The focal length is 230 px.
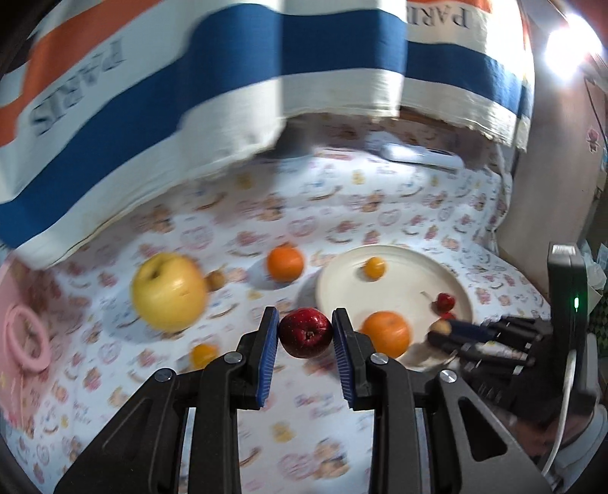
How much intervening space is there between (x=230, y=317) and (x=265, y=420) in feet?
0.41

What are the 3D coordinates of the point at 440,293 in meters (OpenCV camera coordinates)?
(0.172, 0.050, 0.251)

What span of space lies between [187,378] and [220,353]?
0.511 ft

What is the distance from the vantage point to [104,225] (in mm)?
166

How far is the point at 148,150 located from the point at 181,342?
0.20 meters

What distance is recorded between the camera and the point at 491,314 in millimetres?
243

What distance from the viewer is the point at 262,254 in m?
0.30

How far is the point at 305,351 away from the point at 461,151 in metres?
0.44

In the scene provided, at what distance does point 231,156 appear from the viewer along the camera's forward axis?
0.447 ft

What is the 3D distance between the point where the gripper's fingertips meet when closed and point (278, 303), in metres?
0.14

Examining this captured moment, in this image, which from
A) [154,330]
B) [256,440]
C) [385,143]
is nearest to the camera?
[256,440]

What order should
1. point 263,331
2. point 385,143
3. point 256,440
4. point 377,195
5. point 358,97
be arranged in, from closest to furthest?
point 263,331
point 256,440
point 358,97
point 377,195
point 385,143

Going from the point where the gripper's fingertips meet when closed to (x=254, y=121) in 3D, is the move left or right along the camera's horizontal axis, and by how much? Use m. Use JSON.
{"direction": "left", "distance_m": 0.031}

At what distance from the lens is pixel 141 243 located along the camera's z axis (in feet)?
0.77

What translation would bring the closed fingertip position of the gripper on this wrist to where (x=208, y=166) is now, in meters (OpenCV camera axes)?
(-0.061, -0.092, 0.006)

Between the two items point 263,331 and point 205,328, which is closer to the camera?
point 263,331

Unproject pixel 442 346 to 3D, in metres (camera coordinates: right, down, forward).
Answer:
(0.124, 0.083, 0.169)

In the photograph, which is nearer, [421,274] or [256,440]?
[256,440]

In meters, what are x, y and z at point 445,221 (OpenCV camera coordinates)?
(0.262, -0.059, 0.368)

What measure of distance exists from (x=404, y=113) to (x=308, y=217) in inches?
12.84

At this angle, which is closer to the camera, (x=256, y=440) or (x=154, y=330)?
(x=256, y=440)

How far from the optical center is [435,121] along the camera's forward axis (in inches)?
15.17

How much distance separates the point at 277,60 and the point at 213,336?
27.0cm

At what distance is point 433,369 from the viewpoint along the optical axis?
7.27 inches

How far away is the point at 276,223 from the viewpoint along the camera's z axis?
27.6 centimetres

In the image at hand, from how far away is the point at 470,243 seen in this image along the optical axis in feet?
1.30

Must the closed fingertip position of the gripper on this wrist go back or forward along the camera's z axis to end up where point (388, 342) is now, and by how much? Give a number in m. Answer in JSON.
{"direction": "forward", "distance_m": 0.052}
